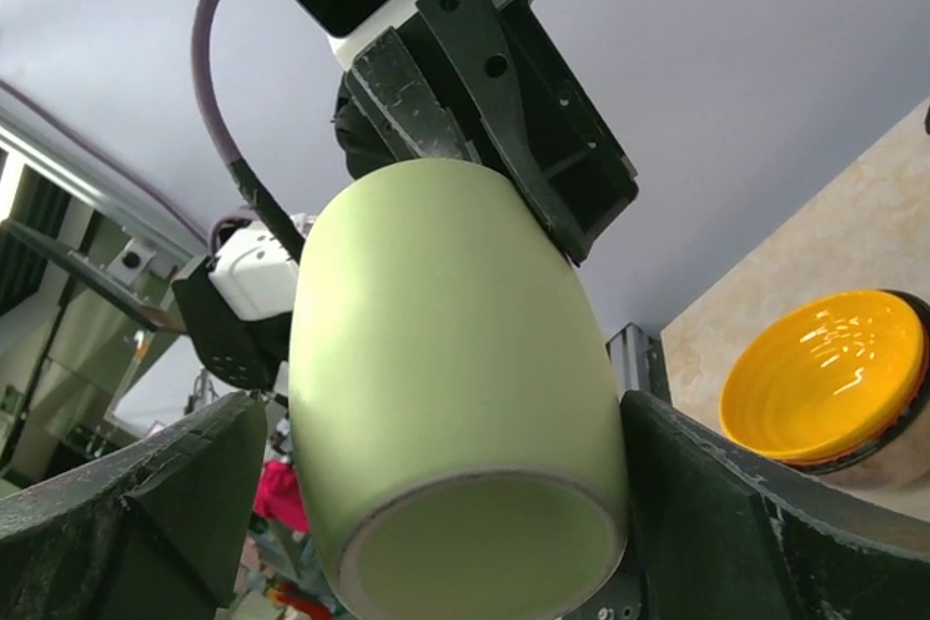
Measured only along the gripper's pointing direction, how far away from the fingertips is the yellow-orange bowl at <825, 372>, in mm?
152 millimeters
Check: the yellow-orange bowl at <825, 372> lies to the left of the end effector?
no
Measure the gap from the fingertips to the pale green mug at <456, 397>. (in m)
0.039 meters
